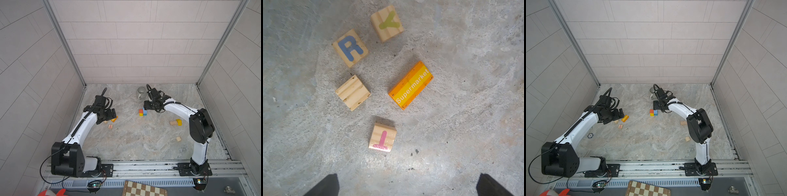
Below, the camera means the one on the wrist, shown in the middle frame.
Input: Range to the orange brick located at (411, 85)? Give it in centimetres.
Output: Around 19.4 cm
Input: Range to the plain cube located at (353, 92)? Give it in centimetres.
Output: Around 17.9 cm
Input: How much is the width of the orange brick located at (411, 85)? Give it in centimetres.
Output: Around 2.8 cm
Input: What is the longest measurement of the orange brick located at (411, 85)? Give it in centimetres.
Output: Around 5.8 cm
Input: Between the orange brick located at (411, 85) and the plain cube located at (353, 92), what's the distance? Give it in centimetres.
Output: Around 7.1 cm
